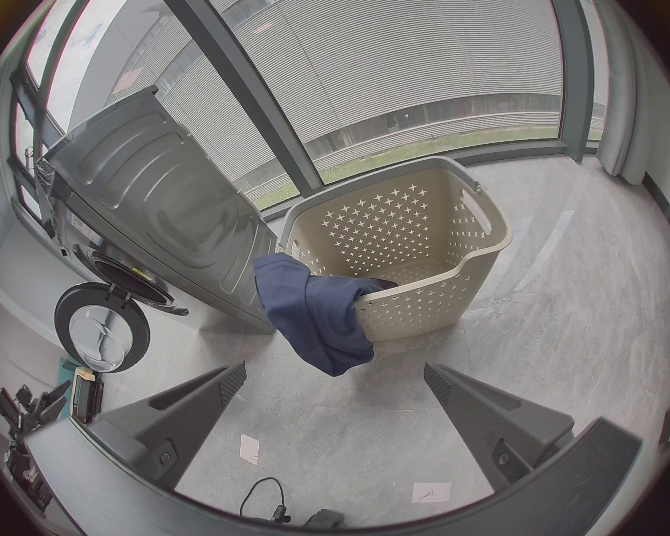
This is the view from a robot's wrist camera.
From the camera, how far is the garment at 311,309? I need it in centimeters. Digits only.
25.0

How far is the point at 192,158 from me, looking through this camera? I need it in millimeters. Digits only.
428

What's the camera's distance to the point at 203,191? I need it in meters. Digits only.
0.462

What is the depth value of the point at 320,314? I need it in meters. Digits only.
0.247

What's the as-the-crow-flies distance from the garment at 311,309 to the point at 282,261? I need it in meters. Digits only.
0.104

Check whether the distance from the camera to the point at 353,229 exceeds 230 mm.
Yes

